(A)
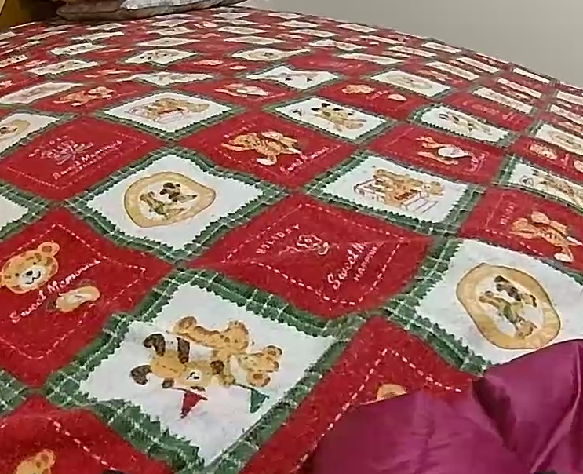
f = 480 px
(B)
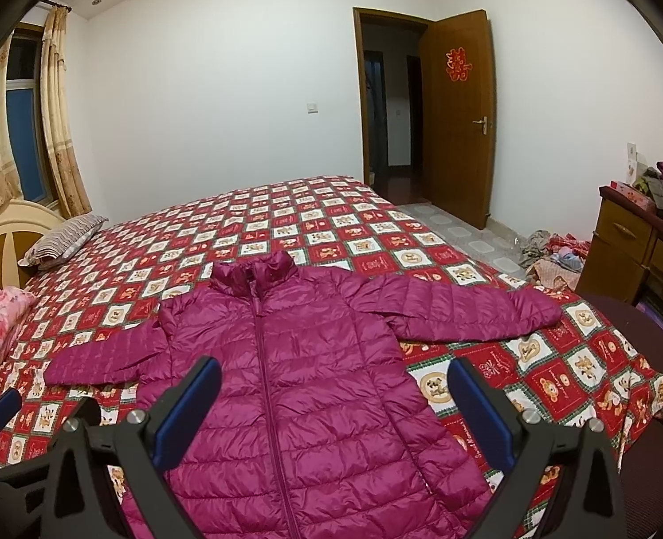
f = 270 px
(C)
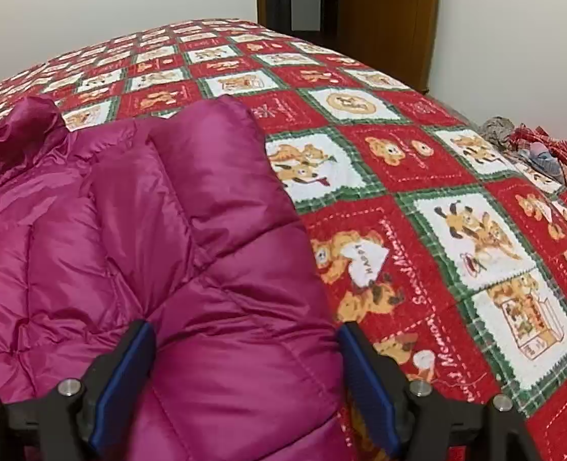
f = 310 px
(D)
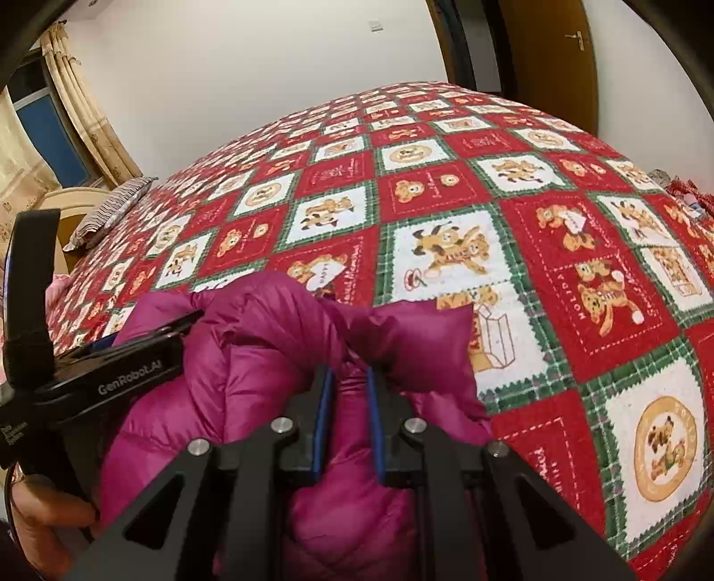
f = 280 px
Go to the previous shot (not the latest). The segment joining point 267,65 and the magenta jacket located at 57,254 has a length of 37.7 centimetres.
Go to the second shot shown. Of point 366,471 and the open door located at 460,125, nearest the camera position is point 366,471.
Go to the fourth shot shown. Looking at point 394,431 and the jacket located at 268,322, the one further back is the jacket located at 268,322.
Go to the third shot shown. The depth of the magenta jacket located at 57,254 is 12.1 centimetres.
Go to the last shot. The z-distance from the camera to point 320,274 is 19.3 centimetres.
